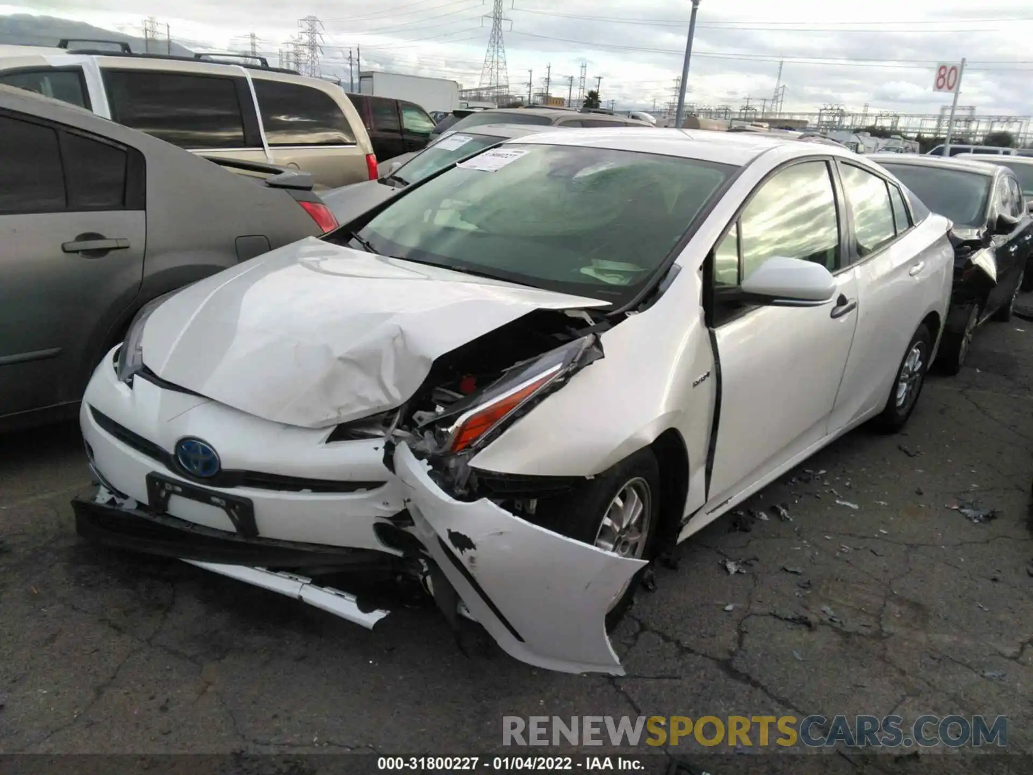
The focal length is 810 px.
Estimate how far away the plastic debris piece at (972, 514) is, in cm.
403.5
